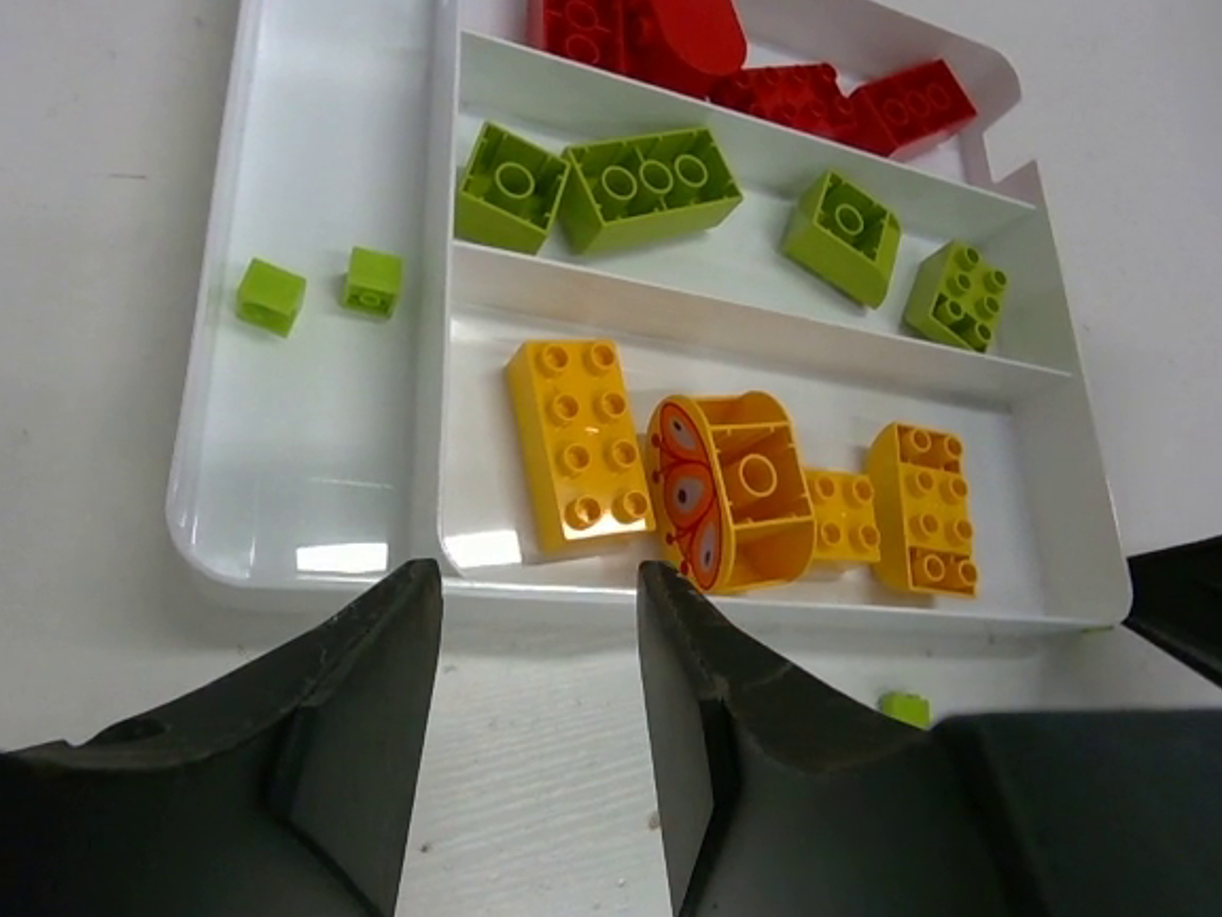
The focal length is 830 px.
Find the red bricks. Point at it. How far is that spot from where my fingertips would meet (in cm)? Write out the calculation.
Where the fingertips would meet: pixel (549, 578), depth ≈ 14.9 cm
Red bricks: pixel (641, 18), depth ≈ 30.1 cm
Forward = object depth − fingertip depth = 30.1 − 14.9 = 15.2 cm
Right of the fingertips ≈ 2.8 cm
Down from the fingertips ≈ -18.7 cm
Straight-line distance = √(forward² + right² + down²) = √(15.2² + 2.8² + (-18.7)²) = 24.3 cm
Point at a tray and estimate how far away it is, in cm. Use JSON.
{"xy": [304, 550], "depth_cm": 23.4}
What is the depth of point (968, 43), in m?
0.36
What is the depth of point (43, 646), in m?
0.21
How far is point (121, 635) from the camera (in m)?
0.21
